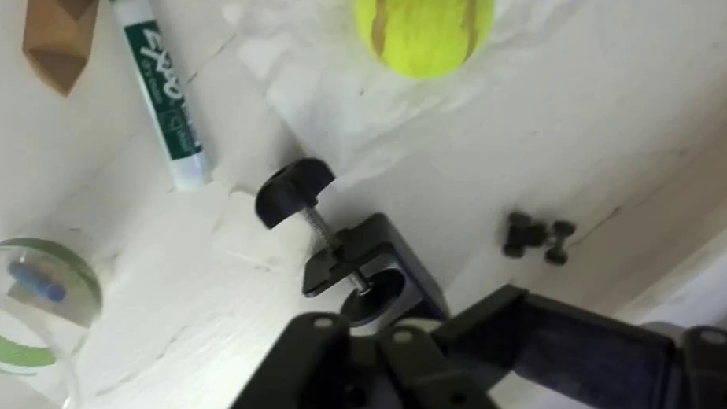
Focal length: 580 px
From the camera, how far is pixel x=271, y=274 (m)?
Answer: 0.339 m
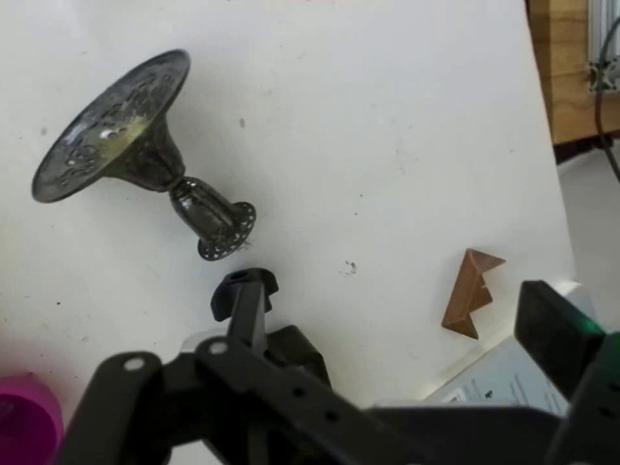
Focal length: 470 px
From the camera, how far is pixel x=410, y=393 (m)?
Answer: 0.363 m
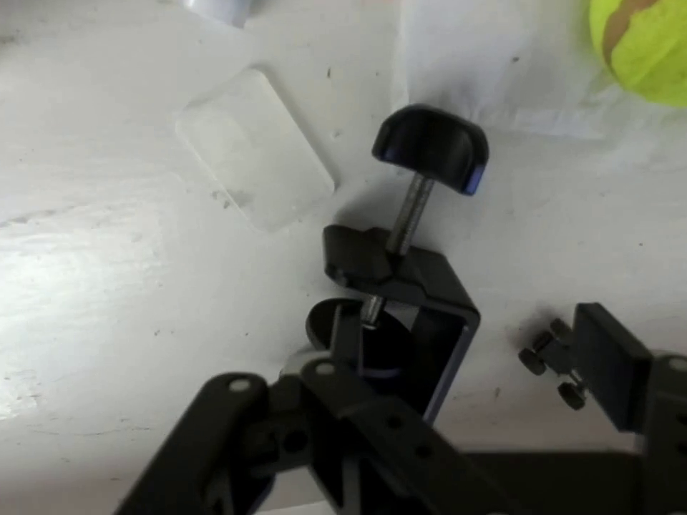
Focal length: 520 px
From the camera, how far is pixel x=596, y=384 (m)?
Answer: 0.143 m
